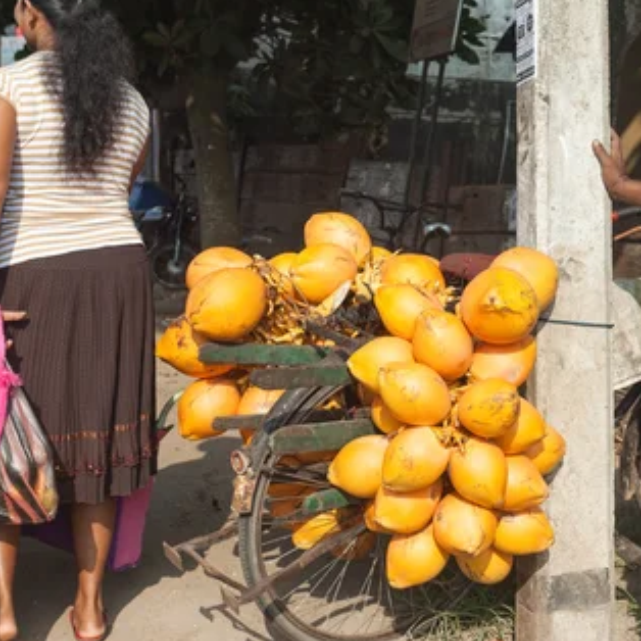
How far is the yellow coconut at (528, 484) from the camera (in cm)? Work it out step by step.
Edges: (524, 455), (524, 511)
Actual size ≈ 14.5 cm
Apparent size = 511 - 455 = 56 px
Focal length ≈ 1260 px
Distance from the camera = focal length * actual size / apparent size = 1260 * 14.5 / 56 = 326.2 cm
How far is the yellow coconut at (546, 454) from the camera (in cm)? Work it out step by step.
Edges: (562, 435), (537, 470)
Actual size ≈ 11.1 cm
Apparent size = sqrt((562 - 537)^2 + (470 - 435)^2) = 43 px
Distance from the camera = focal length * actual size / apparent size = 1260 * 11.1 / 43 = 325.3 cm
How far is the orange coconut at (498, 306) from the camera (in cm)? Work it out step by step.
Edges: (457, 308), (539, 309)
Actual size ≈ 20.9 cm
Apparent size = sqrt((539 - 457)^2 + (309 - 308)^2) = 82 px
Distance from the camera = focal length * actual size / apparent size = 1260 * 20.9 / 82 = 321.1 cm
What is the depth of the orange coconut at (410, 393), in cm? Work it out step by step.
Edges: (378, 393), (450, 393)
Actual size ≈ 18.2 cm
Apparent size = 450 - 378 = 72 px
Distance from the camera = focal length * actual size / apparent size = 1260 * 18.2 / 72 = 318.5 cm
